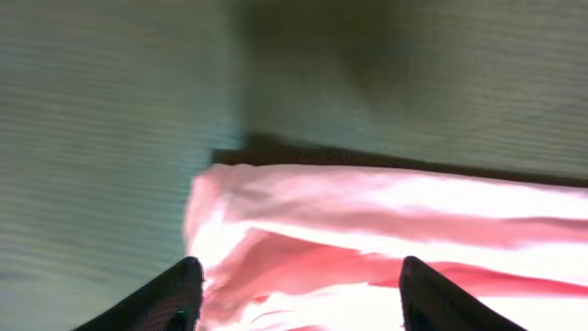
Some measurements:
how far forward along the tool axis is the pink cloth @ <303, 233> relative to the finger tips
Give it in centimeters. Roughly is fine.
5 cm
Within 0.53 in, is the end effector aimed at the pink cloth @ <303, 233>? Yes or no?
no
